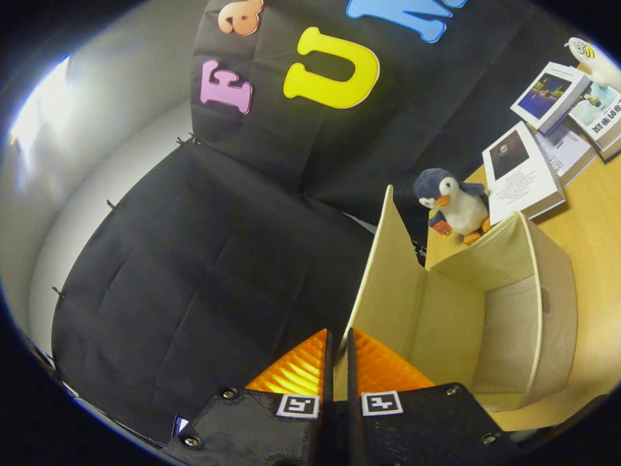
Q1. What depth would a depth sensor at the camera report for the penguin plush @ 459,203? In m, please. Tell me briefly.
A1. Its depth is about 0.455m.

Q2. What distance is the surface at 401,201 from the camera at? In m, please. Tell me briefly.
A2. About 0.966m.

Q3. Camera-to-surface at 302,206 range? In m, please. Tell me briefly.
A3. The depth is 1.088m.

Q4. Not the pixel distance, the real one: how far is the surface at 153,265 from the penguin plush @ 459,203? In m, please. Tell me briefly.
A4. They're about 1.008m apart.

Q5. Need to know how much deeper the surface at 496,203 is than the surface at 500,323. In m, please. Tell me briefly.
A5. The surface at 496,203 is farther by 0.109m.

